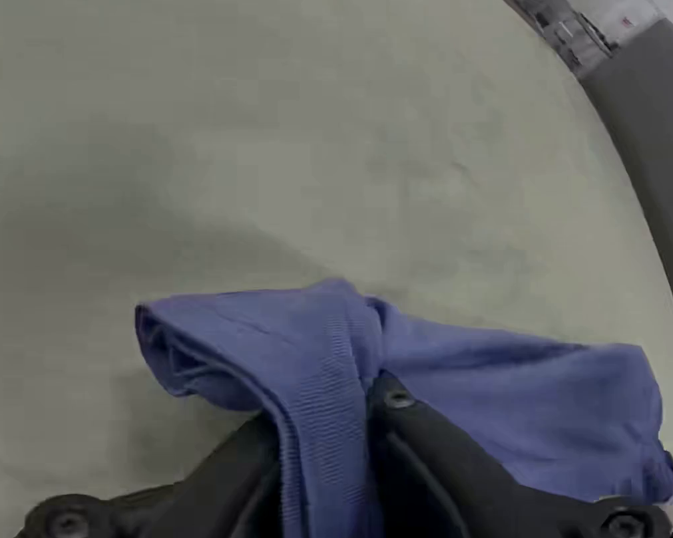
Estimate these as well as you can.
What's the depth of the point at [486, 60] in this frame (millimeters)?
524 mm.
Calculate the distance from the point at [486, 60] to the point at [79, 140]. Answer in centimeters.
59.9 cm.
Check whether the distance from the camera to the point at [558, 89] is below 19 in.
Nope.
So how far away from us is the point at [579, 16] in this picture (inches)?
169.7 in.
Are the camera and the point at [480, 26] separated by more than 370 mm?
Yep.
